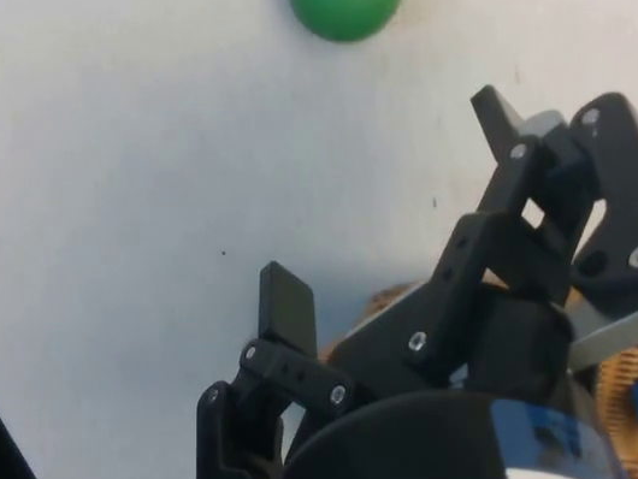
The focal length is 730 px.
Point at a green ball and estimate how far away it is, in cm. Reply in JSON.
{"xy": [337, 18], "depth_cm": 26.9}
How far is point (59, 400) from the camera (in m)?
0.48
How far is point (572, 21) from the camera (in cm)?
30.0
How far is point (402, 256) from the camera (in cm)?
38.1
